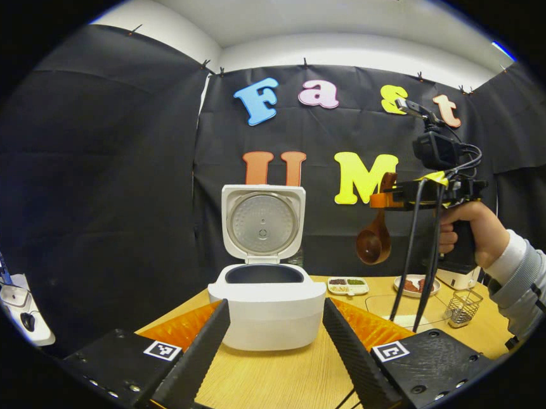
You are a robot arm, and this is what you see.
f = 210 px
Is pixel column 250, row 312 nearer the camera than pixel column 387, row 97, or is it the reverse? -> pixel column 250, row 312
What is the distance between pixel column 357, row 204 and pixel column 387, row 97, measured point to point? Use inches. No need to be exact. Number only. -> 29
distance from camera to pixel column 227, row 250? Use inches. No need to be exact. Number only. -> 21
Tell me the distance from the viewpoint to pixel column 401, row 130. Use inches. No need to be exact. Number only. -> 34
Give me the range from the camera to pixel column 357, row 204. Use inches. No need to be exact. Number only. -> 35
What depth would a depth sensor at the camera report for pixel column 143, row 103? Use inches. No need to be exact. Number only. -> 26
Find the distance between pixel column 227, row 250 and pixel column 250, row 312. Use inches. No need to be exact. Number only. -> 11
